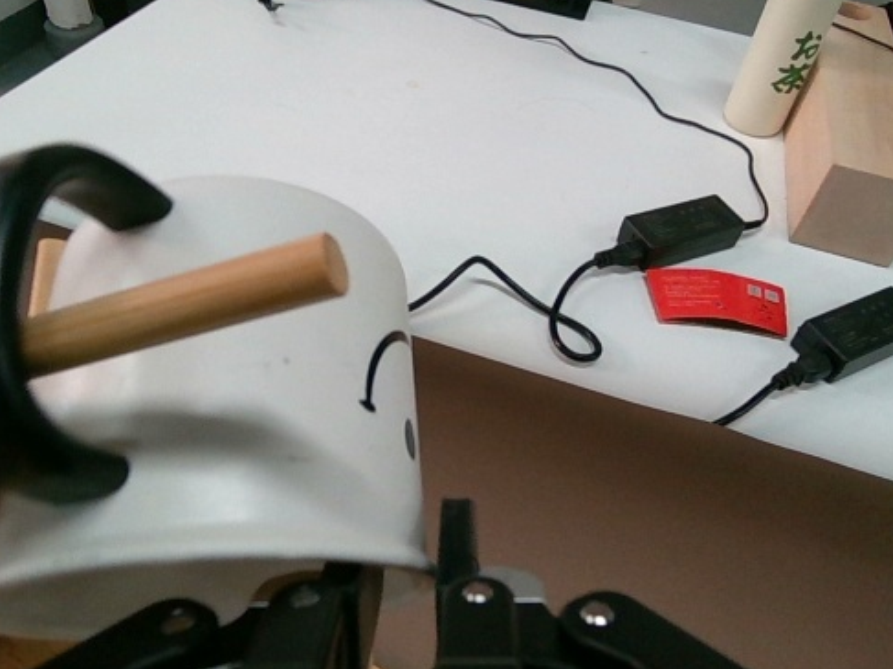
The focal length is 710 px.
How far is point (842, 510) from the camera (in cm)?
45.7
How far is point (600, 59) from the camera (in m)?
0.882
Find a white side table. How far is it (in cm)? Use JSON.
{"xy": [413, 99], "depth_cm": 77.3}
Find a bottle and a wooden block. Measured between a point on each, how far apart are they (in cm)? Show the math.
Bottle: pixel (796, 28), depth ~ 70.8 cm
Wooden block: pixel (853, 138), depth ~ 63.6 cm
Difference in the image plane ~ 12.5 cm
Depth difference = 70.8 - 63.6 = 7.2 cm
Total distance = sqrt(difference in the image plane**2 + depth difference**2) = sqrt(12.5**2 + 7.2**2) = 14.4 cm
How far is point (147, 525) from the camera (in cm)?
10.6
